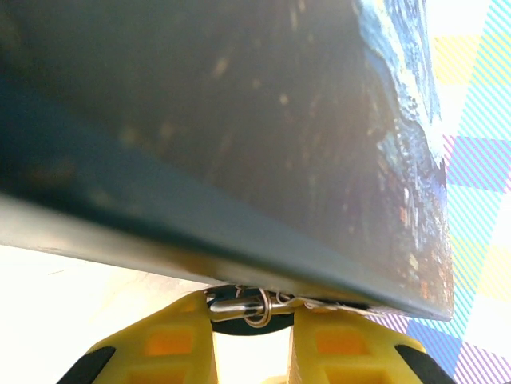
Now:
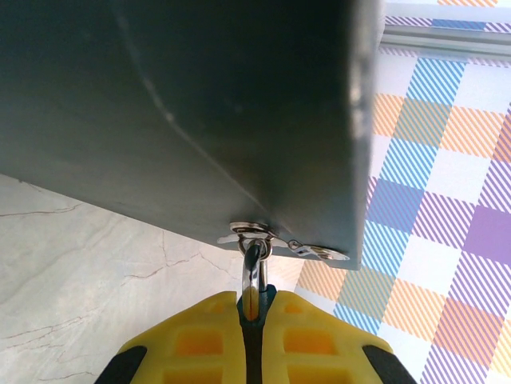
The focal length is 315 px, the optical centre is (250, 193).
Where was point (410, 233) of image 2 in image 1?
[503, 192]
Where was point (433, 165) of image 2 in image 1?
out of view
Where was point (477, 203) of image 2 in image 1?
out of view
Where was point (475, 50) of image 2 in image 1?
out of view
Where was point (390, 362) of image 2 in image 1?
on the gripper
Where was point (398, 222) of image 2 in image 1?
[485, 181]
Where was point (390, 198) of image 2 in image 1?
[474, 156]
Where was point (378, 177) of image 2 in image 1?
[455, 134]
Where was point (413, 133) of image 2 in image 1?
[496, 74]
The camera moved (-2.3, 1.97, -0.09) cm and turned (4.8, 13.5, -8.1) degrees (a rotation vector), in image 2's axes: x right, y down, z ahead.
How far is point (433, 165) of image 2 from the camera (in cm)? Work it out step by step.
Match in image 1: out of view, so can't triangulate
Depth ~ 60.2 cm
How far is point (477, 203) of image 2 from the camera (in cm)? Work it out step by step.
Match in image 1: out of view, so can't triangulate
Depth ~ 56.7 cm
